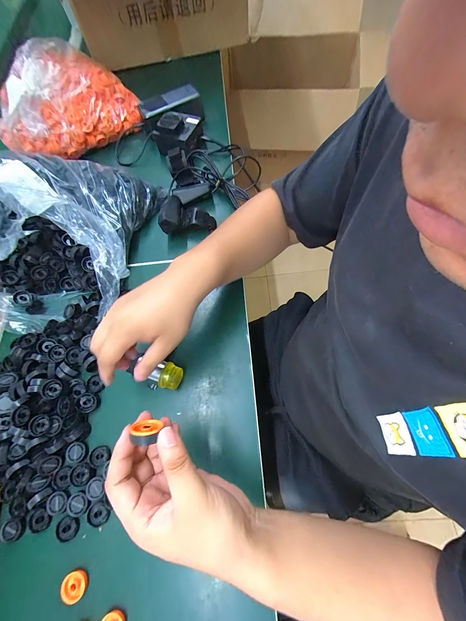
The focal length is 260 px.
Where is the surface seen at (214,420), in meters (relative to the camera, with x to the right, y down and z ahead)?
(-0.025, 0.150, 0.347)

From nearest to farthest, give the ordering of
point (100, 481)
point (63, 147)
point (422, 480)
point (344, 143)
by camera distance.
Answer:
point (422, 480) → point (344, 143) → point (100, 481) → point (63, 147)

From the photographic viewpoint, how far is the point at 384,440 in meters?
0.26

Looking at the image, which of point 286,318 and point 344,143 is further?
point 286,318

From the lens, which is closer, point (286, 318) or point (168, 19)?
point (286, 318)

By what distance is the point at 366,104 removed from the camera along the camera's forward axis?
0.26m

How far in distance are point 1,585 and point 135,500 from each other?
26.4 centimetres

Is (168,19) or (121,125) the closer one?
(121,125)

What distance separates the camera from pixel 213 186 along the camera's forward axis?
0.50 meters

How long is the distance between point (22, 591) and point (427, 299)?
514 mm

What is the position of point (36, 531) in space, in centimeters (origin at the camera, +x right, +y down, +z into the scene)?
(-23.5, 26.4, 30.2)

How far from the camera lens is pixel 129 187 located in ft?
1.46

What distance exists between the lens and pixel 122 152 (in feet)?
1.86

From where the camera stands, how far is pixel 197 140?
525mm

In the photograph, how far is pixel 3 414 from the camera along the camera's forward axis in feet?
1.14

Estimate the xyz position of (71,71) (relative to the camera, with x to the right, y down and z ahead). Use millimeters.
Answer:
(-340, -501, 561)

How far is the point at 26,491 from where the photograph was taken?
0.31 m

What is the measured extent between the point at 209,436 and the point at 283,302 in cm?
99.9

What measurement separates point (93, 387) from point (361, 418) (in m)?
0.35

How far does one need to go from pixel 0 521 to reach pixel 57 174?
504mm

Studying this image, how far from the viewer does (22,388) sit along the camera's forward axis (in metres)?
0.35

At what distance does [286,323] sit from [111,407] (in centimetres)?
33.7

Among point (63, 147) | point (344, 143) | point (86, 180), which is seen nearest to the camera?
point (344, 143)
